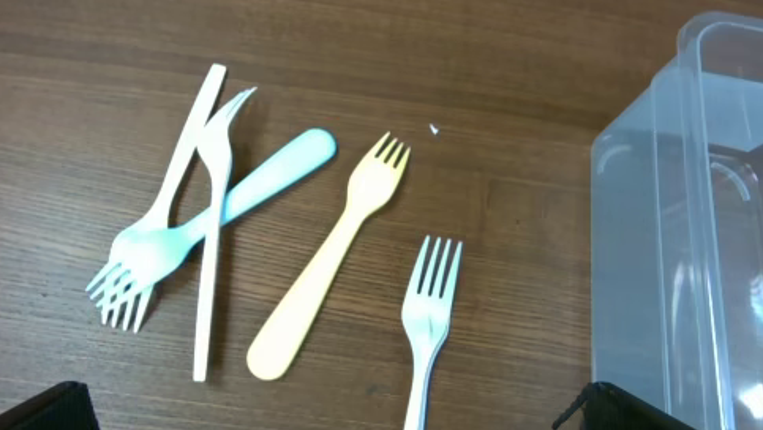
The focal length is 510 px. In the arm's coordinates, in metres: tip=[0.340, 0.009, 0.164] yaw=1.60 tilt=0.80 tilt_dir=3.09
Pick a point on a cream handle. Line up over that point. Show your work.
Cream handle: at (278, 342)
Spot straight below the gripper: (309, 409)
Gap right in the image ≈ -0.018 m
Gap up in the image ≈ 0.033 m
Image right, in the arm's axes = (cos(yaw), sin(yaw)) = (cos(1.60), sin(1.60)) = (-0.029, 1.000)
Image up, in the arm's axes = (-sin(yaw), cos(yaw)) = (-1.000, -0.029)
Move = gap right × image right + gap up × image up = -0.018 × (-0.029, 1.000) + 0.033 × (-1.000, -0.029) = (-0.032, -0.019) m
Target = tip + move = (0.340, 0.009) + (-0.032, -0.019) = (0.308, -0.010) m
Distance to move = √((-0.032)² + (-0.019)²) = 0.037 m
Already lined up (within 0.02 m)? 0.037 ≥ 0.02, so no
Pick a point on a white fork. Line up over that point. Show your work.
White fork: at (428, 296)
Spot straight below the gripper: (309, 409)
Gap right in the image ≈ 0.063 m
Gap up in the image ≈ 0.059 m
Image right, in the arm's axes = (cos(yaw), sin(yaw)) = (cos(1.60), sin(1.60)) = (-0.029, 1.000)
Image up, in the arm's axes = (-sin(yaw), cos(yaw)) = (-1.000, -0.029)
Move = gap right × image right + gap up × image up = 0.063 × (-0.029, 1.000) + 0.059 × (-1.000, -0.029) = (-0.061, 0.061) m
Target = tip + move = (0.340, 0.009) + (-0.061, 0.061) = (0.279, 0.070) m
Distance to move = √((-0.061)² + 0.061²) = 0.086 m
Already lined up (within 0.02 m)? 0.086 ≥ 0.02, so no
